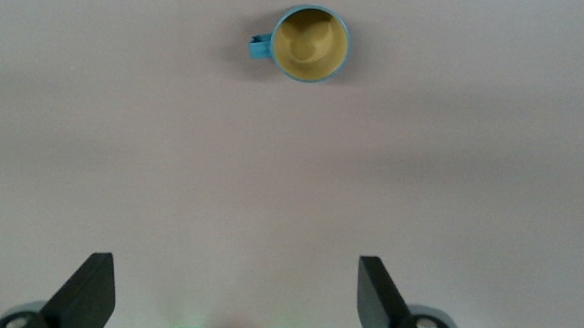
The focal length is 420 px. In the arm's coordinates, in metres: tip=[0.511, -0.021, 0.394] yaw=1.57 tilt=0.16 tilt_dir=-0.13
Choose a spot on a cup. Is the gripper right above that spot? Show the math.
Cup: at (309, 42)
Going straight down, the gripper lands at: (261, 77)
Error right in the picture ≈ 0.061 m
Error up in the picture ≈ 0.046 m
Picture right, in the arm's axes = (cos(yaw), sin(yaw)) = (cos(1.57), sin(1.57)) = (0.001, 1.000)
Picture up, in the arm's axes = (-sin(yaw), cos(yaw)) = (-1.000, 0.001)
Move = error right × picture right + error up × picture up = 0.061 × (0.001, 1.000) + 0.046 × (-1.000, 0.001) = (-0.046, 0.061) m
Goal = tip + move = (0.511, -0.021) + (-0.046, 0.061) = (0.465, 0.040) m
Distance to move = √((-0.046)² + 0.061²) = 0.076 m
Lined up (within 0.02 m)? 0.076 ≥ 0.02, so no
